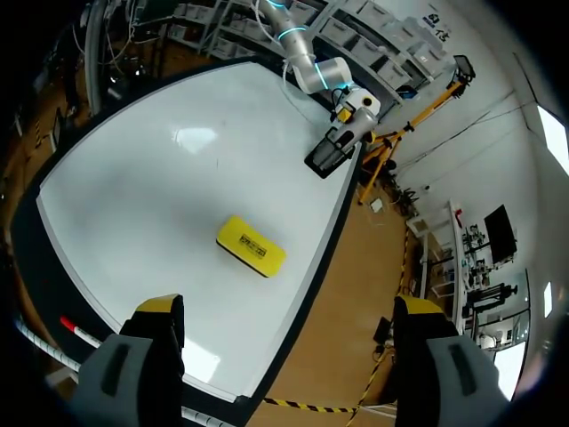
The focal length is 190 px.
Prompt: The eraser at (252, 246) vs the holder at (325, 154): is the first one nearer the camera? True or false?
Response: True

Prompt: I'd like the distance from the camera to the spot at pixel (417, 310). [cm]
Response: From the viewpoint of this photo, the spot at pixel (417, 310) is 6 centimetres away.

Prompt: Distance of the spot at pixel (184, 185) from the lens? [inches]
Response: The depth of the spot at pixel (184, 185) is 11 inches.

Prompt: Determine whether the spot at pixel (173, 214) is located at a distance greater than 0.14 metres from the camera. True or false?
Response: True

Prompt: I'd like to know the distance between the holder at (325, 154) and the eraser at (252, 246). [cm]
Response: The distance of the holder at (325, 154) from the eraser at (252, 246) is about 27 centimetres.

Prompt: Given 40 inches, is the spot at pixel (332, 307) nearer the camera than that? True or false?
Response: False

